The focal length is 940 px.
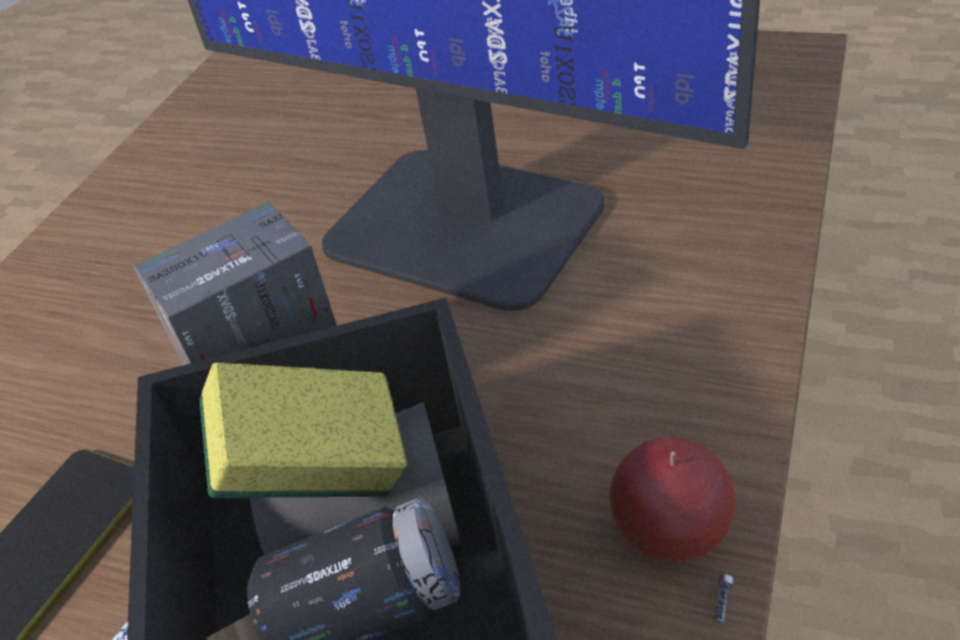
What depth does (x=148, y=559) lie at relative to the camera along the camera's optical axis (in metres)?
0.493

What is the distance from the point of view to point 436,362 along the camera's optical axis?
0.632m

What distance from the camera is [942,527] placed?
1484 millimetres

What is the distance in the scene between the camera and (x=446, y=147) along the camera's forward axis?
803mm

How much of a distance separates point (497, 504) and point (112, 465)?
34.4cm

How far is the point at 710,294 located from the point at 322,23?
15.03 inches

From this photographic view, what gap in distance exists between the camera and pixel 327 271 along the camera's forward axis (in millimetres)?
832

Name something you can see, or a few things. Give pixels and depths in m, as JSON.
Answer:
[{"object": "jar", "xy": [356, 578], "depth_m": 0.462}, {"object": "sponge", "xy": [299, 433], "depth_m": 0.511}]

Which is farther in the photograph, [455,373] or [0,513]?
[0,513]

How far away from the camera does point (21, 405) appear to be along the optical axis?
75.9cm

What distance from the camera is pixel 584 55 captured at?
2.162ft

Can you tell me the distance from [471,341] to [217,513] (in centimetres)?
23.1

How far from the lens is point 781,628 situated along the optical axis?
1.400 meters

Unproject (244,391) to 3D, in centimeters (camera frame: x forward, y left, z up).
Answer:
(51.4, 12.9, -3.9)

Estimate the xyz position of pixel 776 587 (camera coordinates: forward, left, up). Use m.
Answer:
(1.448, -0.456, -0.411)

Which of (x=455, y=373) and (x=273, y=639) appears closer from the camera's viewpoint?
(x=273, y=639)

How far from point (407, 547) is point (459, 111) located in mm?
415
